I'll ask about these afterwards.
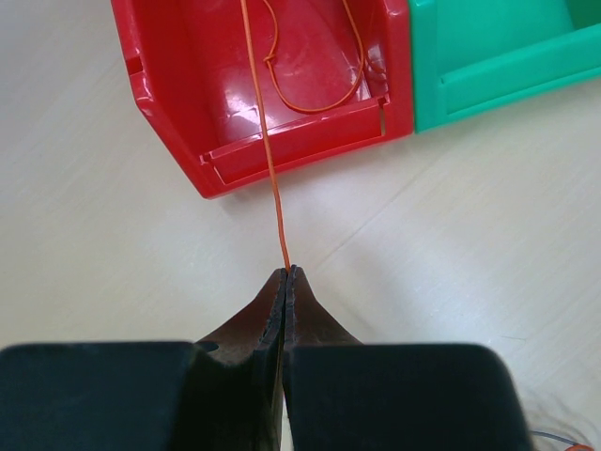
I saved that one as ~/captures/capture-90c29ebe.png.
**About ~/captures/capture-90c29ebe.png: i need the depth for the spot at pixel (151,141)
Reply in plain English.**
It's 9.3 in away.

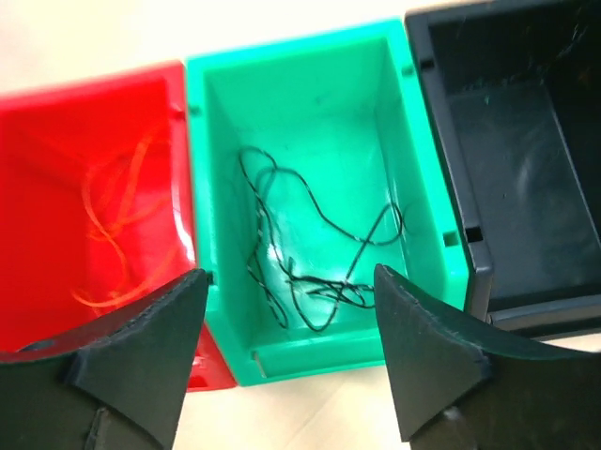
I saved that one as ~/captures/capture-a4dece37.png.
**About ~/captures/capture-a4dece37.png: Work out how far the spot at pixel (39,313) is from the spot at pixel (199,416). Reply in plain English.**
Straight line: 4.4 in.

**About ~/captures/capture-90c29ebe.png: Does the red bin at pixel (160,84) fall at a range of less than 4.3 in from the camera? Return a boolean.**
False

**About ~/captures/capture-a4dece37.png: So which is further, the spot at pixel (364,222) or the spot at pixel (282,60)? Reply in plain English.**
the spot at pixel (364,222)

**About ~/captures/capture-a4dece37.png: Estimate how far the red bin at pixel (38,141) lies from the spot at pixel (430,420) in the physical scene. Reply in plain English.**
Roughly 9.9 in in a straight line.

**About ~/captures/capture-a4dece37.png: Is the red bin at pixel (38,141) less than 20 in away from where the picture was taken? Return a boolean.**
True

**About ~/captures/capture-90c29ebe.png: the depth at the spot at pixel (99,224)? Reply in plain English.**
9.4 in or so.

